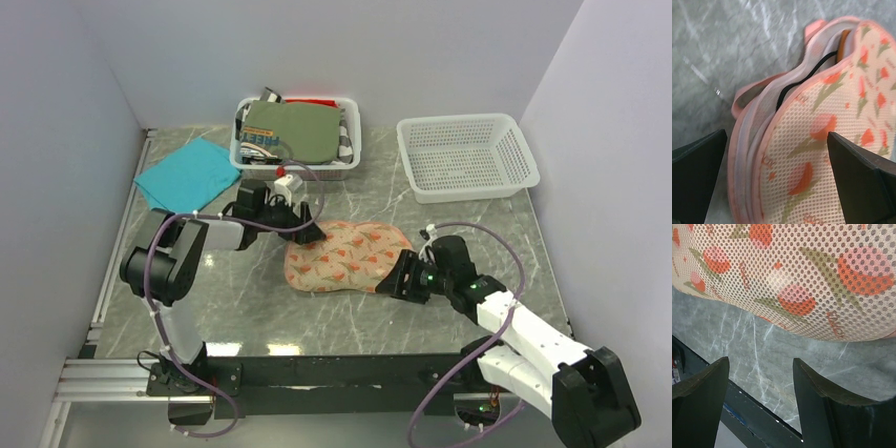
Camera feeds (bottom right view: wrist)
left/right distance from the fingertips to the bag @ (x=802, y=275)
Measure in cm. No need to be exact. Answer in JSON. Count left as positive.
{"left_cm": -3}

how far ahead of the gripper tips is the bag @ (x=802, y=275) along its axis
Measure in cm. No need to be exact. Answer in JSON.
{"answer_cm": 2}

